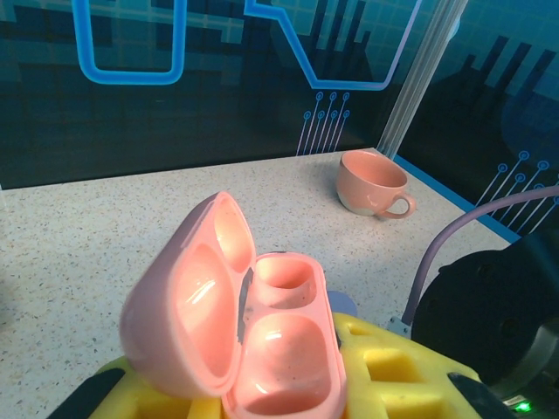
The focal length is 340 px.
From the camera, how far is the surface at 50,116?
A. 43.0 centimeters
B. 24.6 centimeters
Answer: A
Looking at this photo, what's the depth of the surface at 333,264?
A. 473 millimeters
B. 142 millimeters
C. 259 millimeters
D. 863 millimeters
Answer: A
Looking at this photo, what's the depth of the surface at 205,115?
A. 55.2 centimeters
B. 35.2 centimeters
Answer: A
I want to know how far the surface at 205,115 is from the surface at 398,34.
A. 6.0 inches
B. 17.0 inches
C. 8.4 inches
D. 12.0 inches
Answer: B
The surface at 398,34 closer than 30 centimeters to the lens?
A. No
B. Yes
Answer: A
